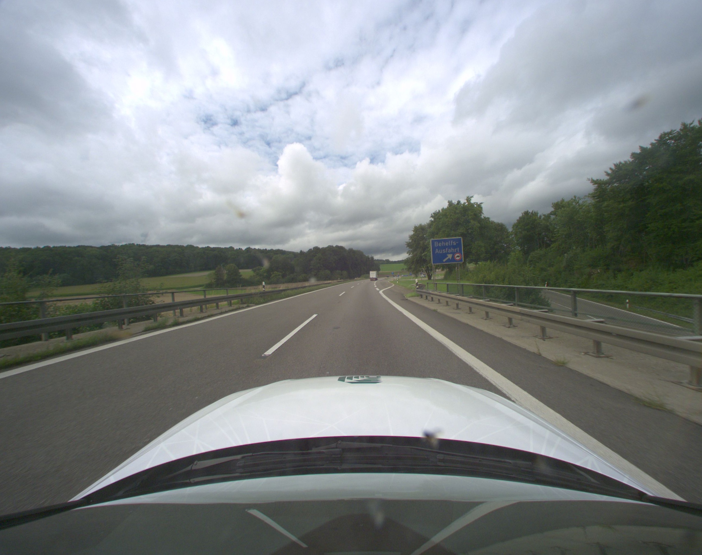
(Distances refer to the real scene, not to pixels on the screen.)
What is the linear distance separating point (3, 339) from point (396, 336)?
26.0 ft

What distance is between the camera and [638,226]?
109 ft

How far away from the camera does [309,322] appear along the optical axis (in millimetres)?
9068

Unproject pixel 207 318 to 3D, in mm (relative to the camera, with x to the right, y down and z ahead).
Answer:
(-5776, 1618, 10213)

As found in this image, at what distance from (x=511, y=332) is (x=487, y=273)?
12.3 metres

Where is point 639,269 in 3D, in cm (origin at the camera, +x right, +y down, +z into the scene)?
(3699, -81, 3427)

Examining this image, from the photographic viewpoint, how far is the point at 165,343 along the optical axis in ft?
20.0

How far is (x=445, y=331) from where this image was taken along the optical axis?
23.7ft

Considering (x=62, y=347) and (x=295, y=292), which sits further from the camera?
(x=295, y=292)

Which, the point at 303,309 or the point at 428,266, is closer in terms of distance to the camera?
the point at 303,309

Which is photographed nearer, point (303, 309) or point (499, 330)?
point (499, 330)

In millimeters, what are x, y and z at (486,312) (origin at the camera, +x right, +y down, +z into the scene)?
(4700, 1300, 9423)

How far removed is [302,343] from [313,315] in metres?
4.50

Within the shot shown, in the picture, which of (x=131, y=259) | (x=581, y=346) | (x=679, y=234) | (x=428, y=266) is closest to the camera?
(x=581, y=346)

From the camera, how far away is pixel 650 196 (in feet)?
98.6

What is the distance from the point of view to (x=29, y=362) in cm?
484

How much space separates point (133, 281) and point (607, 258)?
5445 centimetres

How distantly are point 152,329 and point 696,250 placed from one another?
1803 inches

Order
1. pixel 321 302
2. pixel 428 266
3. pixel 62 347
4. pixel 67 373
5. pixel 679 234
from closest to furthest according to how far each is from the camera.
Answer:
pixel 67 373 → pixel 62 347 → pixel 321 302 → pixel 679 234 → pixel 428 266

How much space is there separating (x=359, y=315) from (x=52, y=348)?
8162 mm

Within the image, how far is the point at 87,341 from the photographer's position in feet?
19.3

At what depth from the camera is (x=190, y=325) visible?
28.4 feet

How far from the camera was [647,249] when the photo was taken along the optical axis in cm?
3140
